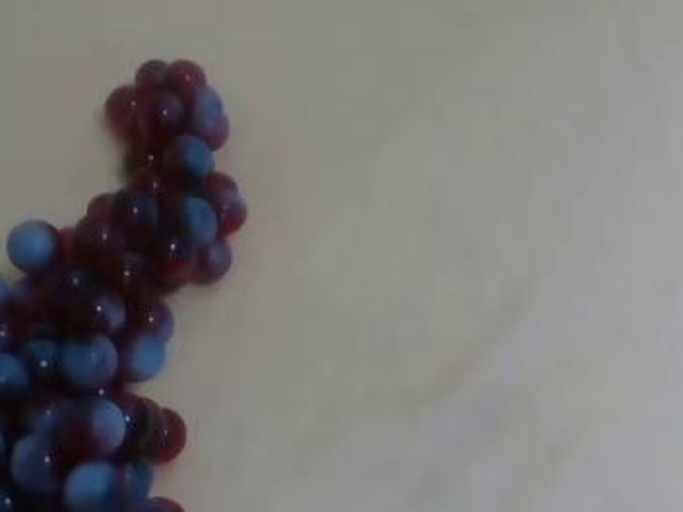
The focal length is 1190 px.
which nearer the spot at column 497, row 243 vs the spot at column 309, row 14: spot at column 497, row 243
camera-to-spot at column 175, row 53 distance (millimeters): 519
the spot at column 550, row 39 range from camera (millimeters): 532
